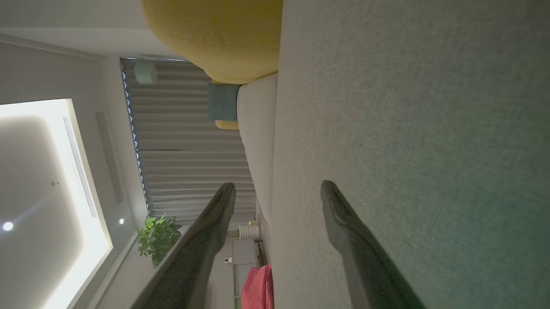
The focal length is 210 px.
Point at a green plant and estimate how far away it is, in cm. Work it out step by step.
Location: (158, 237)
Opposite edges: (141, 255), (169, 218)
Size in the image = sqrt((169 - 141)**2 + (255 - 218)**2) = 46 px
Physical size ~ 69.9 cm
Depth = focal length * physical size / size in the image = 210 * 69.9 / 46 = 319.1 cm
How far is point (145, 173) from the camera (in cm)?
382.5
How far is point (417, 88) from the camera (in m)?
0.103
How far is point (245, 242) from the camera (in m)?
3.390
